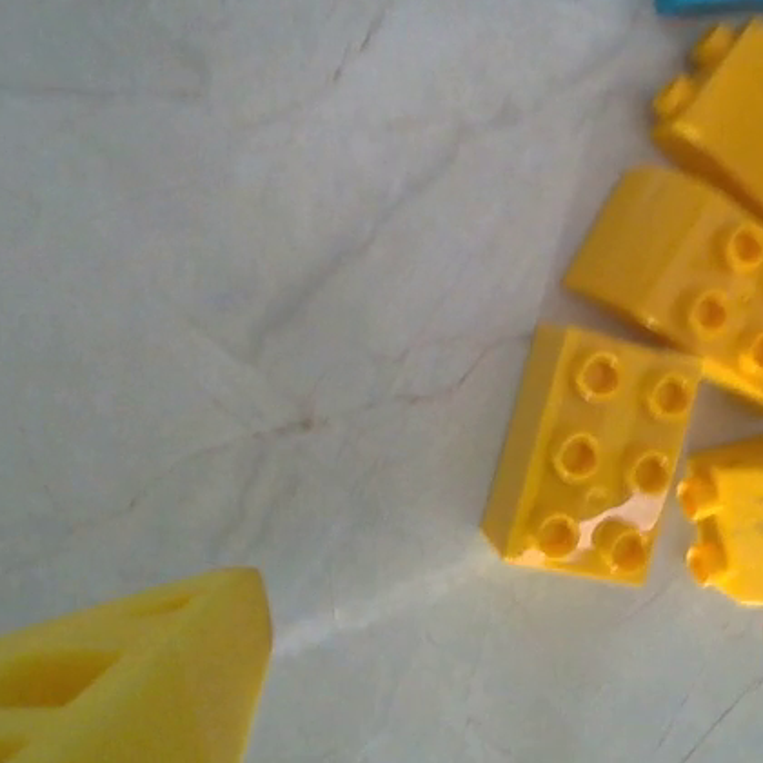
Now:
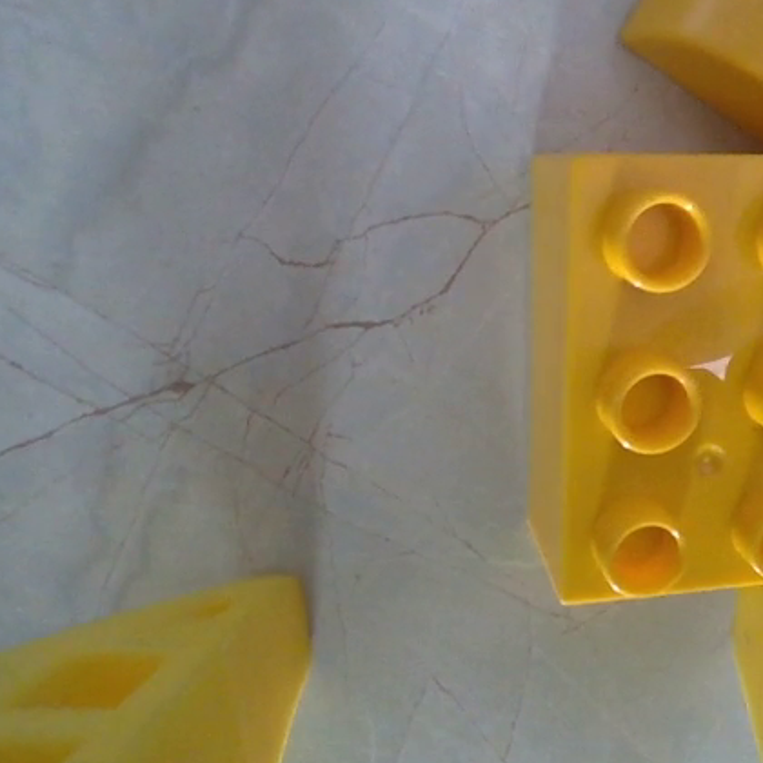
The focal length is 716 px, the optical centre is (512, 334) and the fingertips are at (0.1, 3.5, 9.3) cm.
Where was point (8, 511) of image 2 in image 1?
[191, 491]
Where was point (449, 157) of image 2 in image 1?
[471, 311]
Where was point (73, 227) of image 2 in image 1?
[265, 330]
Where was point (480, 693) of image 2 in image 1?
[454, 647]
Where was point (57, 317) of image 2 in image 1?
[246, 378]
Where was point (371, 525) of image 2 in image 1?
[400, 523]
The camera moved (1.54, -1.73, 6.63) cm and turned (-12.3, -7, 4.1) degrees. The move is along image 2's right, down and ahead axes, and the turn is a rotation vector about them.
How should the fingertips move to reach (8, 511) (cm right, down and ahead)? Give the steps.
Same point in image 1: (191, 491)
Lens distortion: small
Without the rotation = (191, 491) rotated by (12.3, 7, -4.1) degrees = (304, 349)
Shift in x = 304 - 8 = 296 px
Pixels from centre = 304 - 512 = -208 px
Depth = (focal length * move right - pixels from centre * move ahead) / shift = (716 * 1.54 - (-208) * 6.63) / 296 = (1102.64 - (-1379.04)) / 296 = 2481.68 / 296 = 8.4 cm
Right of the camera = (x - centre x) * depth / focal length = (8 - 512) * 8.4 / 716 = -5.9 cm
Down from the camera = (y - centre y) * depth / focal length = (511 - 334) * 8.4 / 716 = 2.1 cm
From the fingertips = (right, down, depth) - fingertips = (-5.9, 2.1, 8.4) - (0.1, 3.5, 9.3) = (-6.0, -1.4, -0.9) cm
Between the fingers? no
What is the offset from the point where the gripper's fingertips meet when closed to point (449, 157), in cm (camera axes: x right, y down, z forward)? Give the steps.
Same point in image 1: (471, 311)
Lens distortion: small
Without the rotation = (471, 311) rotated by (12.3, 7, -4.1) degrees = (552, 153)
Shift in x = 552 - 449 = 103 px
Pixels from centre = 552 - 512 = 40 px
Depth = (focal length * move right - pixels from centre * move ahead) / shift = (716 * 1.54 - 40 * 6.63) / 103 = (1102.64 - 265.2) / 103 = 837.44 / 103 = 8.1 cm
Right of the camera = (x - centre x) * depth / focal length = (449 - 512) * 8.1 / 716 = -0.7 cm
Down from the camera = (y - centre y) * depth / focal length = (157 - 334) * 8.1 / 716 = -2.0 cm
From the fingertips = (right, down, depth) - fingertips = (-0.7, -2.0, 8.1) - (0.1, 3.5, 9.3) = (-0.8, -5.5, -1.2) cm
Between the fingers? no
